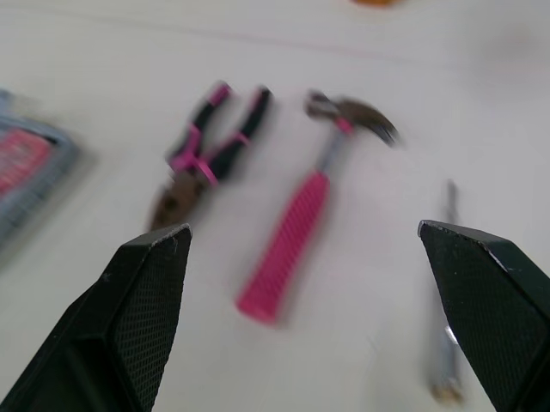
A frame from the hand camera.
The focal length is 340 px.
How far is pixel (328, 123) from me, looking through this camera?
~242 millimeters

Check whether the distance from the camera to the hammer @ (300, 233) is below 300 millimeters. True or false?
True

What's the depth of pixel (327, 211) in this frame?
~203 millimeters

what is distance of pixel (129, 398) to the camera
~61 millimeters

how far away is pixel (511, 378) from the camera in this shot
~64 millimeters

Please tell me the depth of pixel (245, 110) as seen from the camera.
~263 millimeters

